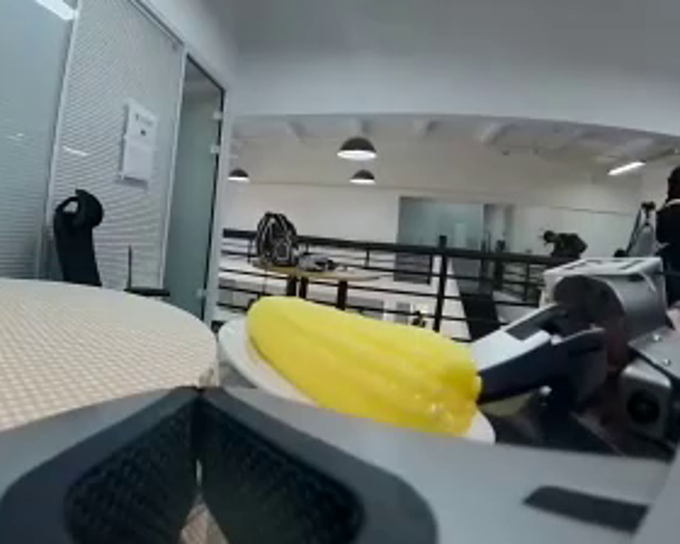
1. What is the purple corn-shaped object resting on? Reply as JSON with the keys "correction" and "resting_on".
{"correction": "The corn-shaped object is yellow, not purple.", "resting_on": "a white plate"}
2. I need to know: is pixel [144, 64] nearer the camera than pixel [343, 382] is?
no
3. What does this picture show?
It shows a yellow corn-like object on a white plate beside robot gripper parts, in a bright indoor space with a black railing, hanging lamps and a table with a backpack on it in the background.
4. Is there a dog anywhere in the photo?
No, there is no dog in view.
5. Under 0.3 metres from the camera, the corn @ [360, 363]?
yes
